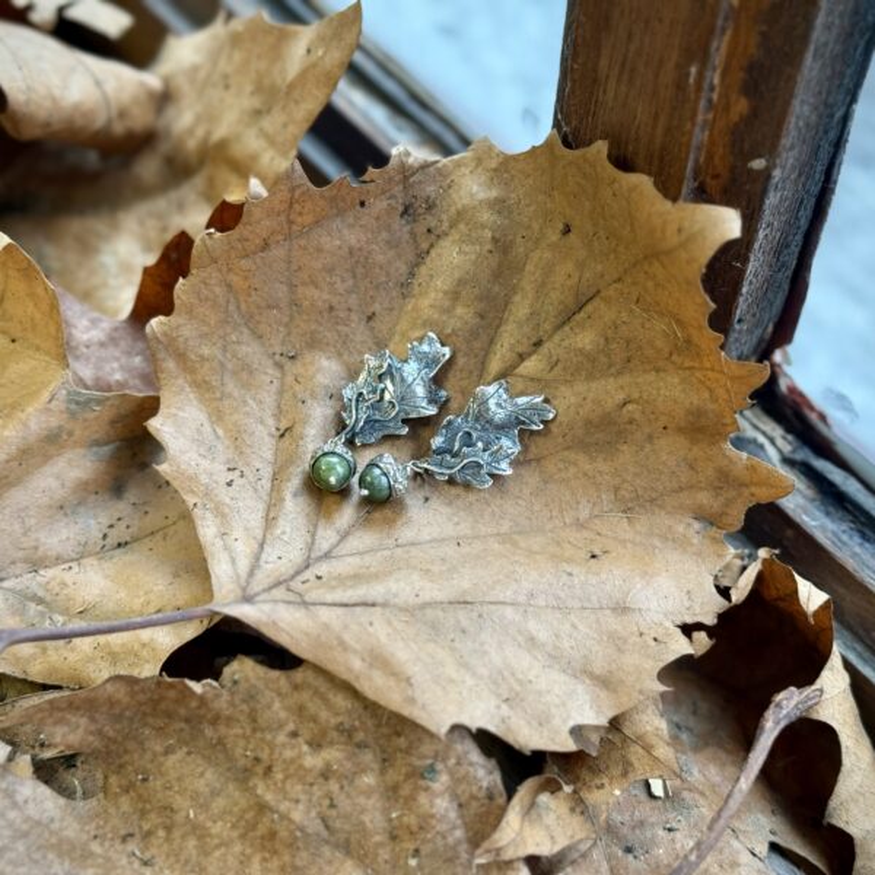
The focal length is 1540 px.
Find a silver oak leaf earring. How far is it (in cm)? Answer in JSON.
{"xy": [464, 444], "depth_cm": 29.9}
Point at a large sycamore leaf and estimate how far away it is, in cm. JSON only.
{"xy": [514, 547], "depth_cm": 28.9}
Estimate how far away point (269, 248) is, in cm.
30.5
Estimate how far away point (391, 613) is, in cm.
27.9
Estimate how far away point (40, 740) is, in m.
0.280
